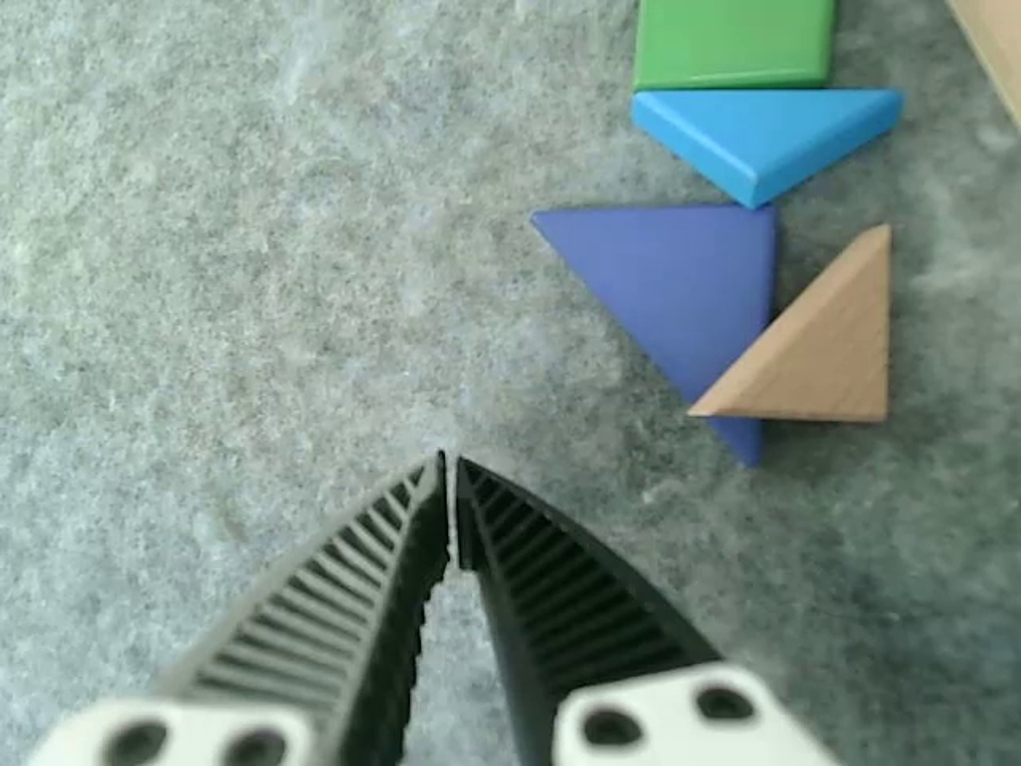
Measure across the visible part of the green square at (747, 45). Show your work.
True size ≈ 3.2 cm
Edges: (635, 45), (831, 45)
Size in the image = 831 − 635 = 196 px
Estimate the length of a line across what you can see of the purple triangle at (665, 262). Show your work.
True size ≈ 2.7 cm
Edges: (611, 311), (730, 205)
Size in the image = √((730 − 611)² + (311 − 205)²) = 159 px
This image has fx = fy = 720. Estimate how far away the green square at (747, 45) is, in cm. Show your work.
Depth = focal length × true size / size in the image = 720 × 3.2 / 196 = 11.8 cm
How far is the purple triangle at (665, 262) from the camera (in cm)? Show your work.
Depth = focal length × true size / size in the image = 720 × 2.7 / 159 = 12.2 cm
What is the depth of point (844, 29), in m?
0.128
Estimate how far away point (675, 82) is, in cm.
12.7
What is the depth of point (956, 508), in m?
0.119
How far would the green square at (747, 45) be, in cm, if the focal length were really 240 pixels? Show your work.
Depth = focal length × true size / size in the image = 240 × 3.2 / 196 = 3.9 cm
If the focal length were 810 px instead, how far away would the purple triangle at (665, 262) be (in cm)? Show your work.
Depth = focal length × true size / size in the image = 810 × 2.7 / 159 = 13.8 cm
